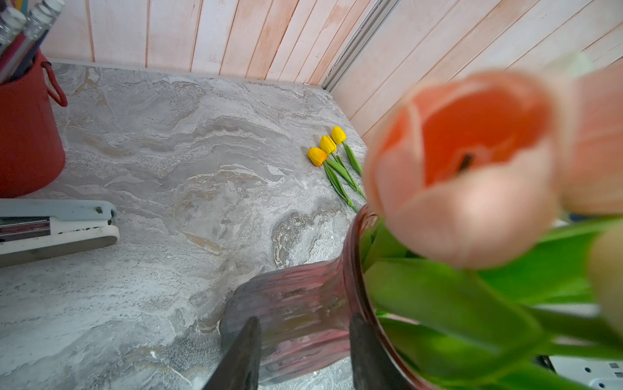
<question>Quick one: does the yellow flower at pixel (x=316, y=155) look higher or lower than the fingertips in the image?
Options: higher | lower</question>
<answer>higher</answer>
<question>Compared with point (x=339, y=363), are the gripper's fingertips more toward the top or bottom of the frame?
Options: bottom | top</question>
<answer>top</answer>
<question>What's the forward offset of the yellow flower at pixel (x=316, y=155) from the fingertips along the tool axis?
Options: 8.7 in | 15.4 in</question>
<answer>15.4 in</answer>
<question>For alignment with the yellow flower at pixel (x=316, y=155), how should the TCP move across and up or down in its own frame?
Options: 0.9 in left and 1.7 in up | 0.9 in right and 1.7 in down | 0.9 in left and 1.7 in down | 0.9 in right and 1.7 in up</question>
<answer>0.9 in right and 1.7 in down</answer>
